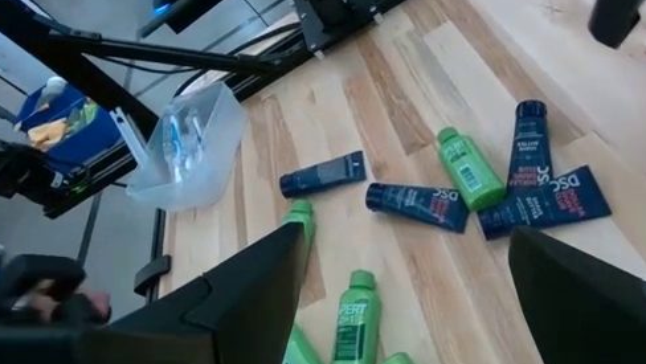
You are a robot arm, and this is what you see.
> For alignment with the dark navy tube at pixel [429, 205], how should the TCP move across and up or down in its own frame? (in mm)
Right by 49 mm; down by 125 mm.
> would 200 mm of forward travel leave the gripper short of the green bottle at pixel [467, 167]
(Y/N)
Y.
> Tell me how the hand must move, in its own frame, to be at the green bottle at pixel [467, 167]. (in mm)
Right by 84 mm; down by 87 mm; forward by 289 mm.
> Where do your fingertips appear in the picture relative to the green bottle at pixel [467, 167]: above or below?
Below.
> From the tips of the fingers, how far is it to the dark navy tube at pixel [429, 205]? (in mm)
313 mm.
